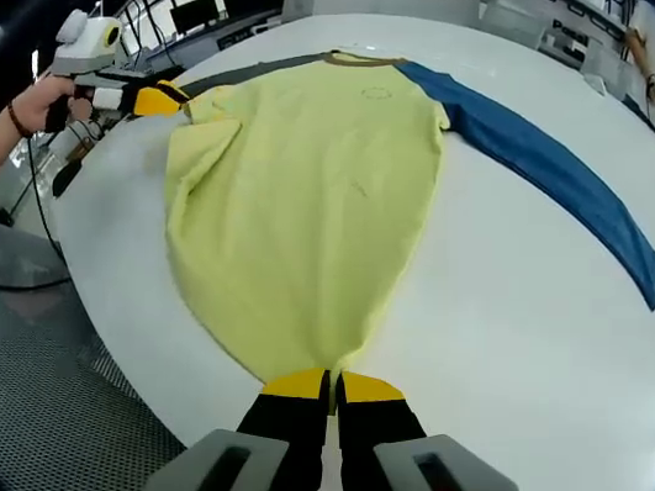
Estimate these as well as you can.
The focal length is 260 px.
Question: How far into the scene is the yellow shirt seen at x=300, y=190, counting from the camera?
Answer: 18.4cm

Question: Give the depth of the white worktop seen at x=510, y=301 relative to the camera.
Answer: 12.2cm

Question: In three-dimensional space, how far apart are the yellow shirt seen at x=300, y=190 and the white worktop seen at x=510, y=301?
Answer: 15.7cm

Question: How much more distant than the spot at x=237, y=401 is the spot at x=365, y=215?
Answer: 5.0cm

